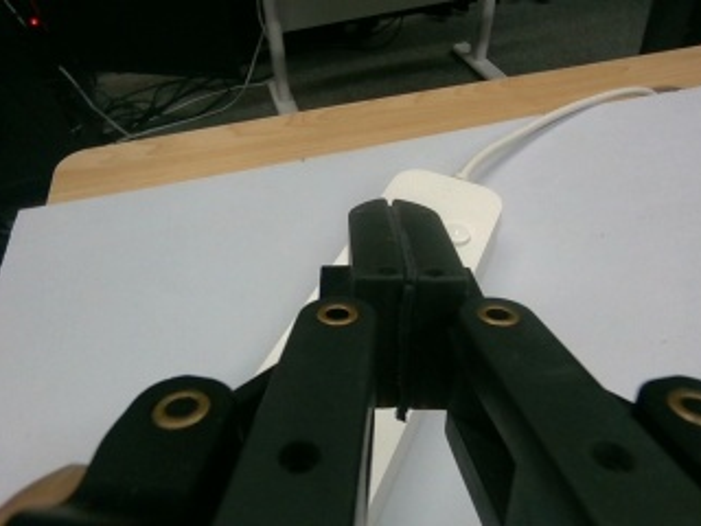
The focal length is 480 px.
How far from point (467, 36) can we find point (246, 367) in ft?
7.032

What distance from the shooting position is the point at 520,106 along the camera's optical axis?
42.8 centimetres

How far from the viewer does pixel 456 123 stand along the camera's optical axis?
0.412 m

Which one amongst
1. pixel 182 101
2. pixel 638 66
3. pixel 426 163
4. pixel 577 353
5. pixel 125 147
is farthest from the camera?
pixel 182 101

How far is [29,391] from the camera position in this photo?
0.241m

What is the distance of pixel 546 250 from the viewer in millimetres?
289

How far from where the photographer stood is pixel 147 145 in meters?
0.421

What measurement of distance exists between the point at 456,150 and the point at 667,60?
0.301 metres

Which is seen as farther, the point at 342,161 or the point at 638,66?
the point at 638,66

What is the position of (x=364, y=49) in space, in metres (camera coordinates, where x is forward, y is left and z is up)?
(2.002, -0.061, 0.901)

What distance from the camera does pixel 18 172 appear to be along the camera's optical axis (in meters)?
1.282

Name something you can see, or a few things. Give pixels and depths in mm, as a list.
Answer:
- strip (467, 204): 275 mm

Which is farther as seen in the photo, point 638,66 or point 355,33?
point 355,33

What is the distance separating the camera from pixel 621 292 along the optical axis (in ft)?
0.872

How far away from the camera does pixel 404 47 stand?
2.007 meters

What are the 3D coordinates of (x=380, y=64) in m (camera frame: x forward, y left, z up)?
(1.906, -0.120, 0.796)

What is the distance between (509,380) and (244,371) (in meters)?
0.201

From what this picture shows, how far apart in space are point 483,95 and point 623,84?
139 millimetres
